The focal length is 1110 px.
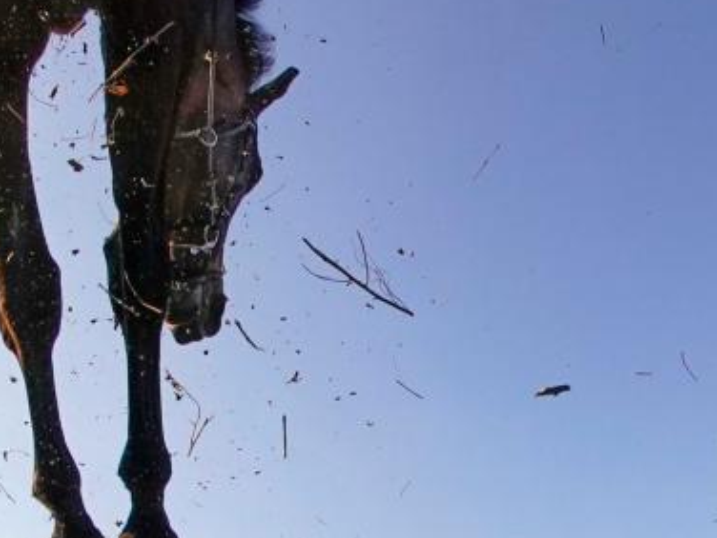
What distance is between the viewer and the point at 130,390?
372 centimetres

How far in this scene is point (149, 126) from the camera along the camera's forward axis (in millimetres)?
3296

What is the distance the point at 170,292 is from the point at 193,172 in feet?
1.37

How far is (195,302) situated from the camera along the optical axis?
3993 mm

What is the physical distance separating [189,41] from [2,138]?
0.65 m

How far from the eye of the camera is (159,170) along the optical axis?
135 inches

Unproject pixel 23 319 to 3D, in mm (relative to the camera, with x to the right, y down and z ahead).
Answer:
(-1065, 171, 3709)

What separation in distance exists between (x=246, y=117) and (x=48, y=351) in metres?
1.12

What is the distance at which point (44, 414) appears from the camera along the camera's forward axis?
383 centimetres

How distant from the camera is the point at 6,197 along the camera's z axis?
358cm

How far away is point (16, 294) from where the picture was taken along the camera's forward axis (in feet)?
12.1

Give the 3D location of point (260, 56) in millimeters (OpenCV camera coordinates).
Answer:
(-367, -810, 4440)

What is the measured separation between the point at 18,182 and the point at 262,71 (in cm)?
121

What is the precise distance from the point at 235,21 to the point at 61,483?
1763mm

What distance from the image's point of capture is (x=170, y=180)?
387cm

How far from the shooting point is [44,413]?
383cm

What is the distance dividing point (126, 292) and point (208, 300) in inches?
18.6

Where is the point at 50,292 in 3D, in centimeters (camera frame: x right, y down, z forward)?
(-99, 9, 374)
